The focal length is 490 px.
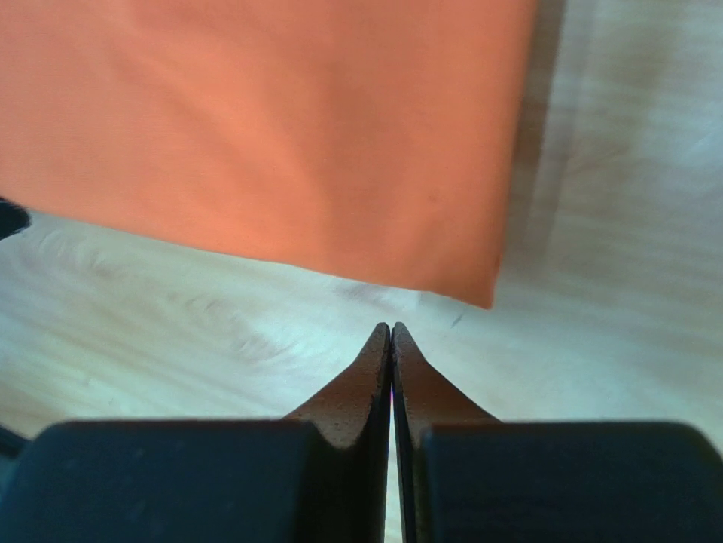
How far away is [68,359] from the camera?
281mm

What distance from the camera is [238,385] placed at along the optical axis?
22.4 centimetres

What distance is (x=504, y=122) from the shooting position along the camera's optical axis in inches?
4.67

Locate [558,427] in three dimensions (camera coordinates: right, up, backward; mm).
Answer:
(14, -11, -32)

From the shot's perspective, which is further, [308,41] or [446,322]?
[446,322]

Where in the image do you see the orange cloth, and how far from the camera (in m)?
[260, 124], 0.147 m

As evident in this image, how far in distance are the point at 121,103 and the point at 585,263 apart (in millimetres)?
156

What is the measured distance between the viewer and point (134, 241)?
0.21 meters

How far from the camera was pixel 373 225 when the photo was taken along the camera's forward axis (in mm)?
146

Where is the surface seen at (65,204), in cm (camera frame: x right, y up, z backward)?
(-11.6, 2.7, -19.8)

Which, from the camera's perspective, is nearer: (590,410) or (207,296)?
(590,410)

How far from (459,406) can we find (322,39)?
0.10m

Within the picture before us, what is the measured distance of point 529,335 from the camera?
0.486 ft

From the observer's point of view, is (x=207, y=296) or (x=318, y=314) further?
(x=207, y=296)

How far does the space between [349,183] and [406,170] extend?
0.061 ft

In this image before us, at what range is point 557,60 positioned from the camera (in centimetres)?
11.1

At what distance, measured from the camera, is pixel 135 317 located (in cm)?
23.4

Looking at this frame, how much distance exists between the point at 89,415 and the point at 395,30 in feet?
0.96
